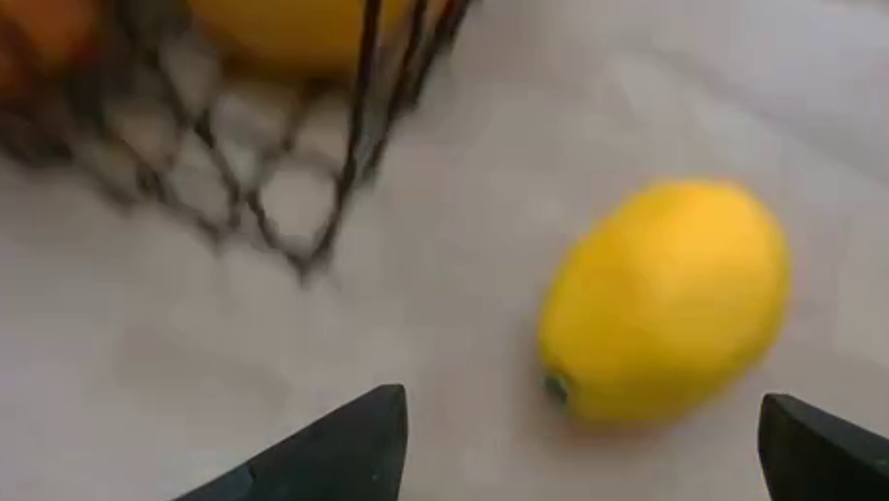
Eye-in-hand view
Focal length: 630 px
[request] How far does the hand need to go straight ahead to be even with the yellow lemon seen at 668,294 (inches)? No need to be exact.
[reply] 1
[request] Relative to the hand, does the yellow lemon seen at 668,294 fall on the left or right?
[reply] right
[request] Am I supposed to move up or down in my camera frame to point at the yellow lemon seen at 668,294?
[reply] up
